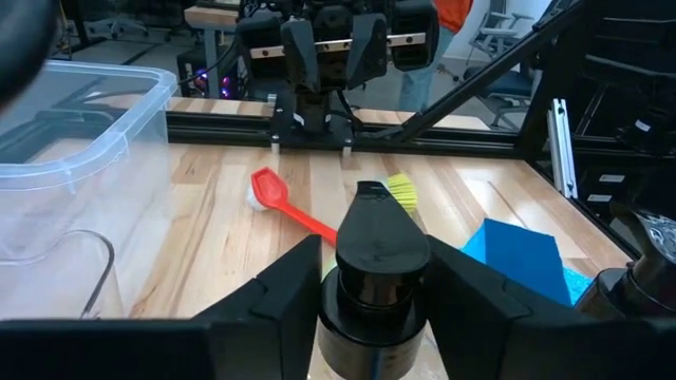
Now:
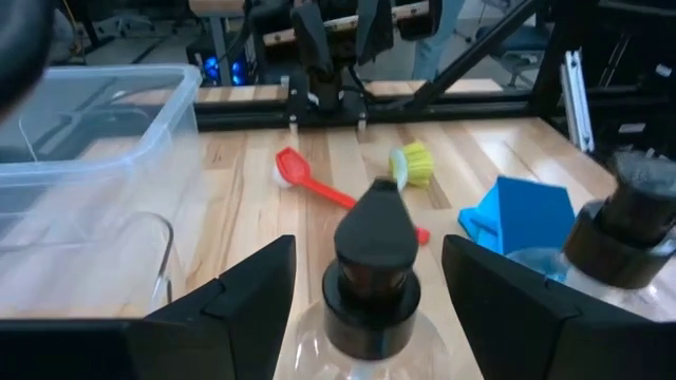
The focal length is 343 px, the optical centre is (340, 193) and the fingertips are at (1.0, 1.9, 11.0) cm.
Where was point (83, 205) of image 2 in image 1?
[14, 215]
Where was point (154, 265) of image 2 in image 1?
[85, 292]
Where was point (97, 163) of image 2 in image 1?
[37, 168]
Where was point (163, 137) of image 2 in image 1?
[118, 145]
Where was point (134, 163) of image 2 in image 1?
[74, 172]
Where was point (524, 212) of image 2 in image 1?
[512, 259]
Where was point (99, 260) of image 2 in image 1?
[22, 282]
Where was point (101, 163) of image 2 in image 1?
[40, 168]
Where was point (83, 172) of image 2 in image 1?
[11, 178]
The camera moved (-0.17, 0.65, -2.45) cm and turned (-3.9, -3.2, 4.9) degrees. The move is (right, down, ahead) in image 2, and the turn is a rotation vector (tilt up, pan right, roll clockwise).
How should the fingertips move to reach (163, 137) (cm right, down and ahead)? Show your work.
Match in image 1: (118, 145)
Lens distortion: small
Corrected for the turn = (118, 145) rotated by (3.9, 3.2, -4.9) degrees = (138, 141)
Shift in x = 138 - 163 = -25 px
Pixels from centre = 138 - 340 = -202 px
Depth = (focal length × move right - pixels from centre × move ahead) / shift = (343 × (-0.17) - (-202) × (-2.45)) / (-25) = (-58.31 - 494.9) / (-25) = -553.21 / (-25) = 22.1 cm
Right of the camera = (x - centre x) × depth / focal length = (163 - 340) × 22.1 / 343 = -11.4 cm
Down from the camera = (y - centre y) × depth / focal length = (137 - 193) × 22.1 / 343 = -3.6 cm
Offset = (right, down, depth) - fingertips = (-11.4, -3.6, 22.1) - (1.0, 1.9, 11.0) = (-12.4, -5.5, 11.1) cm
Between the fingers? no
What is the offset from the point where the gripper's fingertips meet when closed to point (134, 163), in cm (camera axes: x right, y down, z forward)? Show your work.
Match in image 1: (74, 172)
Lens distortion: small
Corrected for the turn = (74, 172) rotated by (3.9, 3.2, -4.9) degrees = (101, 171)
Shift in x = 101 - 134 = -33 px
Pixels from centre = 101 - 340 = -239 px
Depth = (focal length × move right - pixels from centre × move ahead) / shift = (343 × (-0.17) - (-239) × (-2.45)) / (-33) = (-58.31 - 585.55) / (-33) = -643.86 / (-33) = 19.5 cm
Right of the camera = (x - centre x) × depth / focal length = (134 - 340) × 19.5 / 343 = -11.7 cm
Down from the camera = (y - centre y) × depth / focal length = (163 - 193) × 19.5 / 343 = -1.7 cm
Offset = (right, down, depth) - fingertips = (-11.7, -1.7, 19.5) - (1.0, 1.9, 11.0) = (-12.7, -3.6, 8.5) cm
Between the fingers? no
